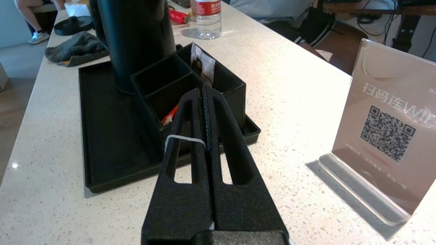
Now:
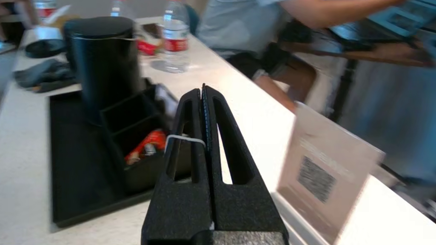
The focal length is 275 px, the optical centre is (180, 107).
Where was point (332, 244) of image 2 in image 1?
[409, 210]
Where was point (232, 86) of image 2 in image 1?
[272, 49]
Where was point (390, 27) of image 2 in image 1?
out of view
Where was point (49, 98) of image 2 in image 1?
[80, 69]
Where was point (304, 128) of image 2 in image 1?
[372, 72]
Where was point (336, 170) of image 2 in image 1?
[416, 118]
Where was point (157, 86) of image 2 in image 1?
[192, 46]
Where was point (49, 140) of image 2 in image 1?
[81, 109]
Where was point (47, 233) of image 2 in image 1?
[81, 198]
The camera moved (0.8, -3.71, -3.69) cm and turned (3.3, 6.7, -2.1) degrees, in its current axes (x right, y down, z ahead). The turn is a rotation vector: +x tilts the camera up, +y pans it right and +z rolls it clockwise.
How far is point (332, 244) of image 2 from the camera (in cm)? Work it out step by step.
Same point in image 1: (409, 210)
Lens distortion: small
Without the rotation = (409, 210) rotated by (-3.3, -6.7, 2.1) degrees = (360, 226)
Shift in x = 360 - 332 = 28 px
Pixels from centre = 360 - 180 = 180 px
Depth = (focal length * move right - pixels from centre * move ahead) / shift = (275 * 0.8 - 180 * (-3.69)) / 28 = (220 - (-664.2)) / 28 = 884.2 / 28 = 31.6 cm
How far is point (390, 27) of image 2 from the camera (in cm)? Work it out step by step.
Same point in image 1: out of view, so can't triangulate
Depth: about 107.3 cm
